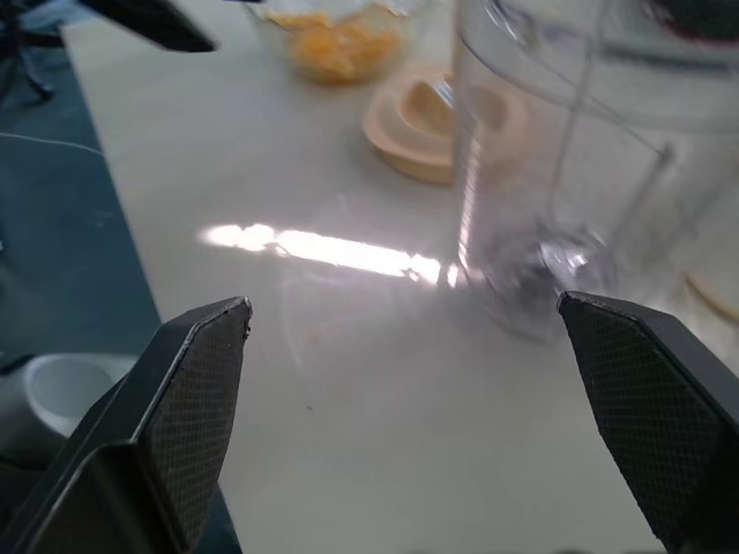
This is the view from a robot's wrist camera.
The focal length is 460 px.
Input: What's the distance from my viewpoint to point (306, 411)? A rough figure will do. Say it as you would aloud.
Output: ten inches
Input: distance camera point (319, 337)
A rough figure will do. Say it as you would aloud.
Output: eleven inches
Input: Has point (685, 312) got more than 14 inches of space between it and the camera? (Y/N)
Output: N
